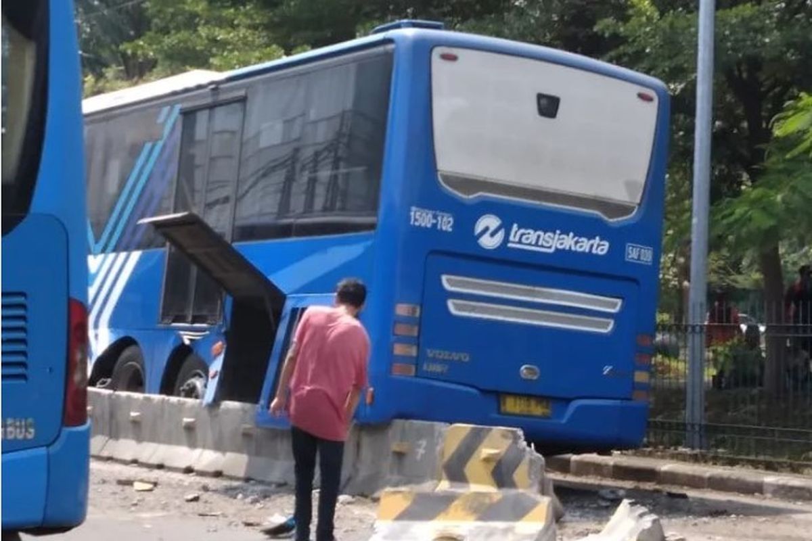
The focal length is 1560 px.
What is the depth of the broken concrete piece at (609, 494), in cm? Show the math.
Edges: (597, 493), (625, 495)
Physical size ≈ 24.6 cm
Apparent size = √((625 − 597)² + (495 − 493)²) = 28 px
Distance = focal length × physical size / apparent size = 1560 × 24.6 / 28 = 1370.6 cm
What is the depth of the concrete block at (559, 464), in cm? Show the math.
Edges: (545, 463), (570, 463)
Physical size ≈ 27.8 cm
Apparent size = 570 − 545 = 25 px
Distance = focal length × physical size / apparent size = 1560 × 27.8 / 25 = 1734.7 cm
